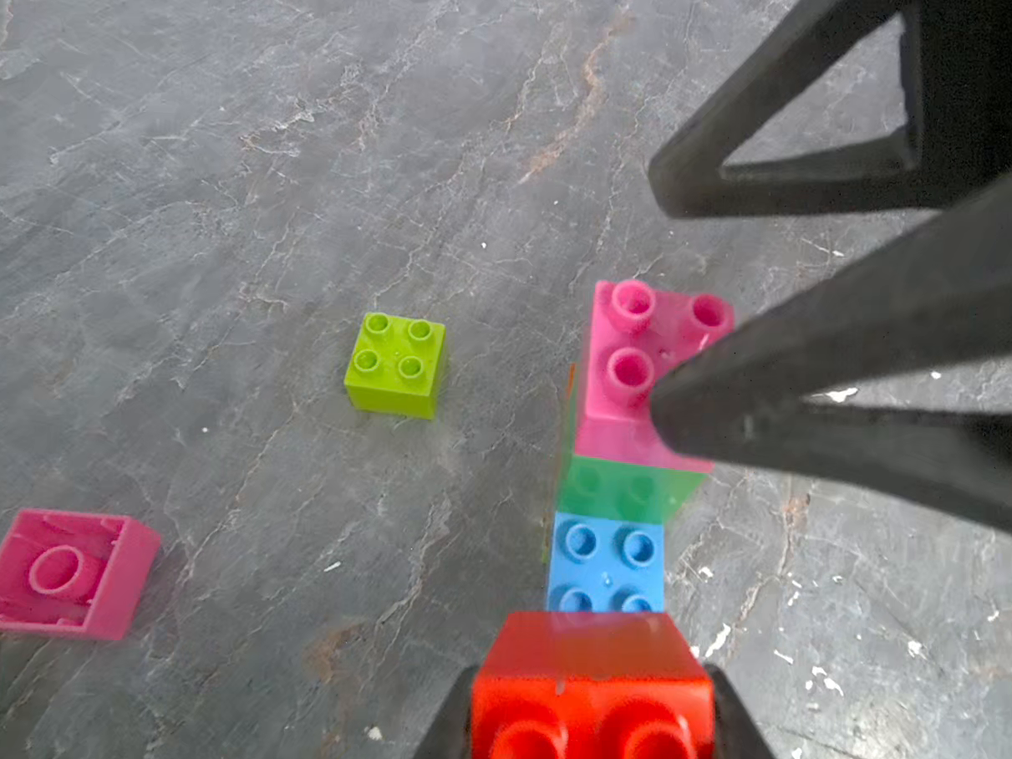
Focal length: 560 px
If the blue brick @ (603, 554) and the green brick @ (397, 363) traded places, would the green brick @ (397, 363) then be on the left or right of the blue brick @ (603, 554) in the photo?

Right

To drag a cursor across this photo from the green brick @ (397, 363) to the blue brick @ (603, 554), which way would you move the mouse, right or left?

Right

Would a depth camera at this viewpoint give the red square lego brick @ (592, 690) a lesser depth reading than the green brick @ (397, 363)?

Yes

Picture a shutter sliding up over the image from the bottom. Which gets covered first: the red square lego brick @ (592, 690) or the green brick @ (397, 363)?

The red square lego brick

